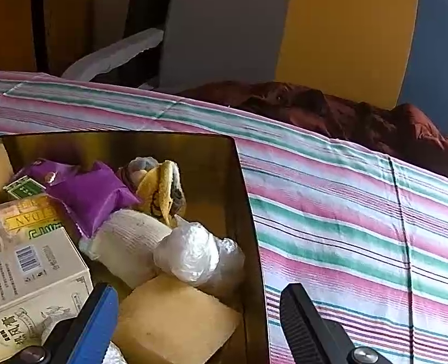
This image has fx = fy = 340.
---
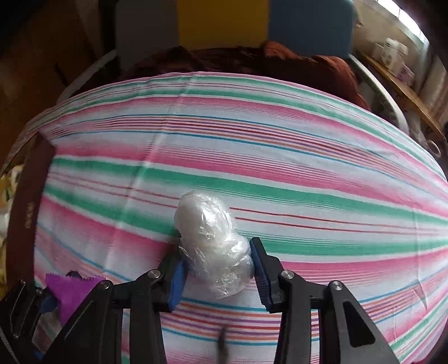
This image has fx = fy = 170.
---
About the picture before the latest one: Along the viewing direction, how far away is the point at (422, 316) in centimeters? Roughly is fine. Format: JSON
{"estimate_cm": 25}
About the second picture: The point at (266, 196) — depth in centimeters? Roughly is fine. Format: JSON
{"estimate_cm": 14}
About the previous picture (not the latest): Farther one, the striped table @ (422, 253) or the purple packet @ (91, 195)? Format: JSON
{"estimate": "striped table"}
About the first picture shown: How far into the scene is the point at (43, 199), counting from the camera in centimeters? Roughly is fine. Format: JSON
{"estimate_cm": 24}
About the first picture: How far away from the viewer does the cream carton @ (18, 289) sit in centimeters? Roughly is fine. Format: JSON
{"estimate_cm": 17}
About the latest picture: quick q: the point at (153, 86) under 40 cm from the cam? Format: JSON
{"estimate": true}
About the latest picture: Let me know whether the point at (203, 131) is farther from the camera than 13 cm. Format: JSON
{"estimate": true}
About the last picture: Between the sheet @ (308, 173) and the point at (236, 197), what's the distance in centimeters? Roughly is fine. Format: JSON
{"estimate_cm": 8}
